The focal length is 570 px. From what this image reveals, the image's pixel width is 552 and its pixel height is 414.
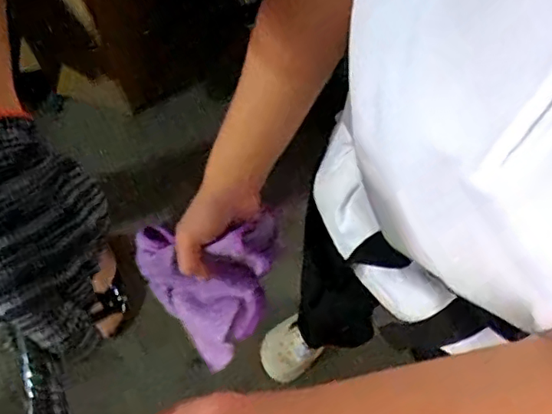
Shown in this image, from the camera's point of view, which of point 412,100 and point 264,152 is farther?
point 264,152

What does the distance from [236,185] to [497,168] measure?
0.278 metres

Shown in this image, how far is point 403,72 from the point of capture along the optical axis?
0.287 meters

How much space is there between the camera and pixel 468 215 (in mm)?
308

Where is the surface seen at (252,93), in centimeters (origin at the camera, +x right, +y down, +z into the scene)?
(-2.0, -9.8, 48.7)

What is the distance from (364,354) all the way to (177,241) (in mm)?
805

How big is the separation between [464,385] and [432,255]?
0.261 ft

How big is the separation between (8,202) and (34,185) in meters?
0.017

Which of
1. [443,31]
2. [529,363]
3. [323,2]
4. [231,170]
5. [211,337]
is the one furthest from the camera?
[211,337]

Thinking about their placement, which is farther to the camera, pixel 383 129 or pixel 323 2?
pixel 323 2

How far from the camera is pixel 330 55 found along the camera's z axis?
1.582ft

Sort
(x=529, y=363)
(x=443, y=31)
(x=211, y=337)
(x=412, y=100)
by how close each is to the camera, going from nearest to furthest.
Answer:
(x=443, y=31) → (x=412, y=100) → (x=529, y=363) → (x=211, y=337)

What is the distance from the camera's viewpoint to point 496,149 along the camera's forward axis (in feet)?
0.885

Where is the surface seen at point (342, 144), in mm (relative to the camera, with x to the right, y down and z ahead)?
(58, -55, 500)

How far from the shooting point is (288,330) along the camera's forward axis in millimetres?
1232

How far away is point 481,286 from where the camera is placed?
334 millimetres

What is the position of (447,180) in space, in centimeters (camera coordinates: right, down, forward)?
(9.2, -1.4, 30.4)

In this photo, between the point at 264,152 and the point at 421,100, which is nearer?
the point at 421,100

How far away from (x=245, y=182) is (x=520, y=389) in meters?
0.286

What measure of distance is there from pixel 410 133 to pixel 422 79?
0.034 meters

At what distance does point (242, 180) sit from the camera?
0.513 m

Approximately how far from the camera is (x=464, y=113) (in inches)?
10.79

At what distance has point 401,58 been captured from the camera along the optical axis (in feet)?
0.934
